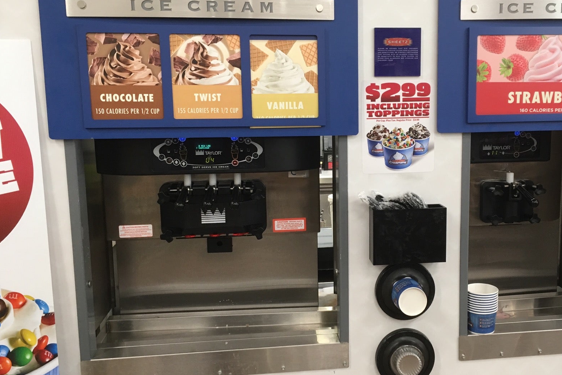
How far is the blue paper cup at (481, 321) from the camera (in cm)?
164.1
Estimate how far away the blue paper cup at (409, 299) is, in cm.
151.0
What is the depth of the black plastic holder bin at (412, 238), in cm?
150.4
